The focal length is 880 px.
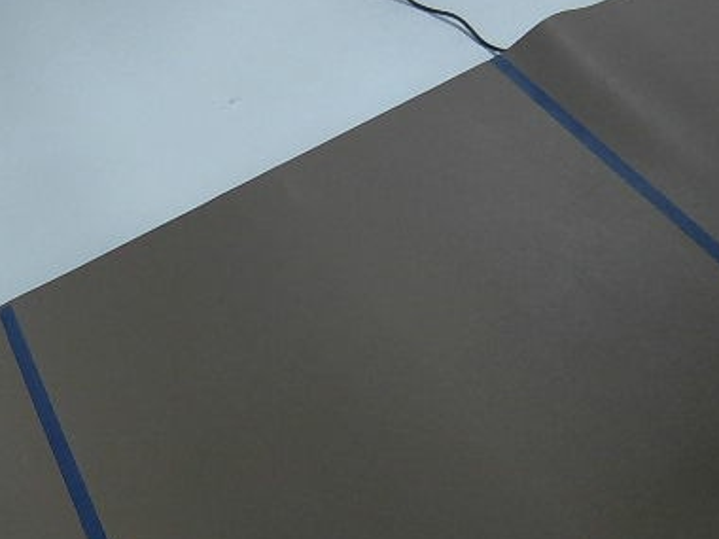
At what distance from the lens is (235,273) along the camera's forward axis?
57.5cm

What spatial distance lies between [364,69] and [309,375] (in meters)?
0.404

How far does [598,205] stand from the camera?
0.583m

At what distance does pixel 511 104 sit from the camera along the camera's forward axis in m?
0.644

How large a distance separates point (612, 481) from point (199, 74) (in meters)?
0.569

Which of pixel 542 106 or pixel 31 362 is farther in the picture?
pixel 542 106

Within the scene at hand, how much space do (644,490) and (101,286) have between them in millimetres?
355

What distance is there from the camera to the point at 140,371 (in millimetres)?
537

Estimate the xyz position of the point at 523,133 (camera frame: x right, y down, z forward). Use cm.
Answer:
(11.3, -9.4, 62.7)

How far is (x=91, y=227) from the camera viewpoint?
2.458 feet

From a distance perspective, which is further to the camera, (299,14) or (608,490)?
(299,14)

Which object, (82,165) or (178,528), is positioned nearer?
(178,528)

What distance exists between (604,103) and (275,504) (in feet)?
1.193

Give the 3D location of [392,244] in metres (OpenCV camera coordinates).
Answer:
(0.021, -0.016, 0.578)

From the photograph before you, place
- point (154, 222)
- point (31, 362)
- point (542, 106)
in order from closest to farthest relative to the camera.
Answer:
point (31, 362) < point (542, 106) < point (154, 222)

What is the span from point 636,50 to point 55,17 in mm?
603

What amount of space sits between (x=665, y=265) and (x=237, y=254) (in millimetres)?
269

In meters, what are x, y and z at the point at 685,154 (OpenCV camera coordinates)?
(0.214, -0.076, 0.602)

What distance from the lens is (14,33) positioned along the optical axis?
92.6 cm

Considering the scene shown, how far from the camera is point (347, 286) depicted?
0.562 meters

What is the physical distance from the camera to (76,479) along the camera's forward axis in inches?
19.53

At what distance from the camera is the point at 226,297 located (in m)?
0.564

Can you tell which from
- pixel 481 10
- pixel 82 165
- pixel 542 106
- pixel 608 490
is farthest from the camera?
pixel 481 10
